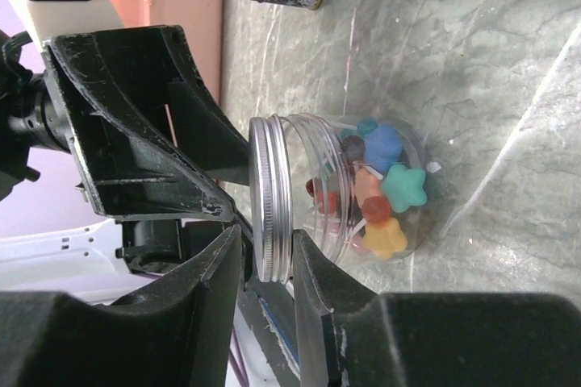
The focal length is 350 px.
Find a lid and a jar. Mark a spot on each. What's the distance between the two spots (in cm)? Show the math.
Lid: pixel (269, 161), depth ≈ 14.7 cm
Jar: pixel (340, 191), depth ≈ 14.6 cm
Difference in the image plane ≈ 3.2 cm
Depth difference = 14.7 - 14.6 = 0.1 cm
Distance = √(difference in the image plane² + depth difference²) = √(3.2² + 0.1²) = 3.2 cm
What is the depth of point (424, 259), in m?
0.173
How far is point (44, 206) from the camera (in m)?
0.691
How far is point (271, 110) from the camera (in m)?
0.359
